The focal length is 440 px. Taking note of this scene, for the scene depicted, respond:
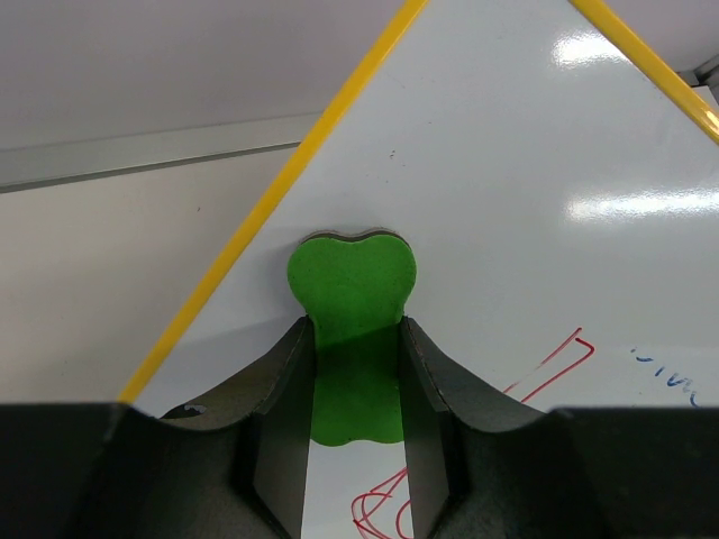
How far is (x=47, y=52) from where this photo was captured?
192 mm

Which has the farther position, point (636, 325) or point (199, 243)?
point (199, 243)

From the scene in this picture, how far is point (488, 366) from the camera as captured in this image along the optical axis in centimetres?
16.1

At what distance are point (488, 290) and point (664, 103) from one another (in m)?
0.080

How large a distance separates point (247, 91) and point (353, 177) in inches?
6.86

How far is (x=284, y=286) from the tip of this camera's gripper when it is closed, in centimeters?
2.9

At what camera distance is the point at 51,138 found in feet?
0.799

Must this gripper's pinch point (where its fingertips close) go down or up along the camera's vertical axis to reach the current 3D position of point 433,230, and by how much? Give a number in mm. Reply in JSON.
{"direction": "up", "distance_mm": 33}

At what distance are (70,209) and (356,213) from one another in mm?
176

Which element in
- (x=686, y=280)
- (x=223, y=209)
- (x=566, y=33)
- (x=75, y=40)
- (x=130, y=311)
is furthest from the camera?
(x=223, y=209)

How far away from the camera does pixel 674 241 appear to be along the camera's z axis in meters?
0.150

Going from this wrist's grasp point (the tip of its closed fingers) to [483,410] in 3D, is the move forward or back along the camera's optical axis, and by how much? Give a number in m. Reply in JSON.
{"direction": "back", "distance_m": 0.075}

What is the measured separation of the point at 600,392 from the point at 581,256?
5.3 centimetres

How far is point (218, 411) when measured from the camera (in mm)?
73

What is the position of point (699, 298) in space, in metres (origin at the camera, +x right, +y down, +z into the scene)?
(0.120, 0.008, 0.154)

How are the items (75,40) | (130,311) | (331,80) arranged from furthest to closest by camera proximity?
(331,80) > (130,311) > (75,40)

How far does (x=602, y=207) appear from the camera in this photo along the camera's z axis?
14.7 centimetres

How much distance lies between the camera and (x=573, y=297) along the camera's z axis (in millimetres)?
154

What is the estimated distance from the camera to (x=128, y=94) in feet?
0.780

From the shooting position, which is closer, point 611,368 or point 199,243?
point 611,368

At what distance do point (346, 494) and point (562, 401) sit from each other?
0.297 ft

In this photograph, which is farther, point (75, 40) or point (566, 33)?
point (75, 40)

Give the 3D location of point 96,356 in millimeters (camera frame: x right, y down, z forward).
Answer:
(-132, 40, 217)

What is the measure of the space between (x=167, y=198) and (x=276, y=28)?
0.370 feet

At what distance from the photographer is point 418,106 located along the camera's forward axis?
138 mm

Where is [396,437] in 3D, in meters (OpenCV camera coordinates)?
(0.011, 0.052, 0.142)

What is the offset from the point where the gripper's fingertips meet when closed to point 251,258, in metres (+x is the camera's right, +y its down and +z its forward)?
(-0.036, -0.023, 0.000)
